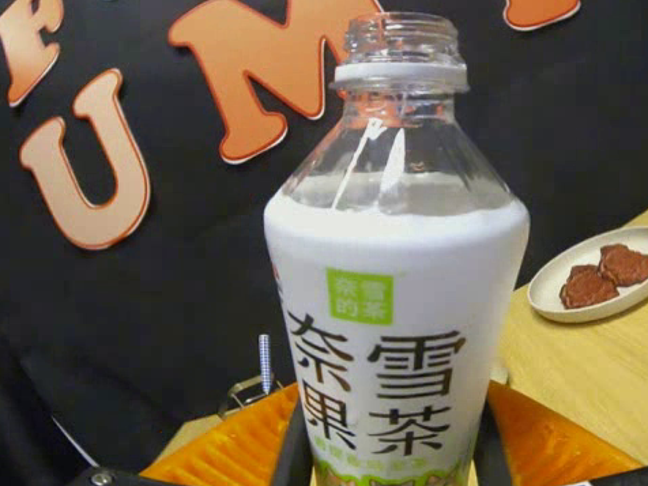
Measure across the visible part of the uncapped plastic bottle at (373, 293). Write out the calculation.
True size ≈ 5.0 cm
Edge pixels: (281, 311), (518, 267)
Size in the image = √((518 − 281)² + (311 − 267)²) = 241 px
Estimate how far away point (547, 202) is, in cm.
64.9
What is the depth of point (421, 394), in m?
0.087
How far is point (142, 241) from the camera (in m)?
0.636
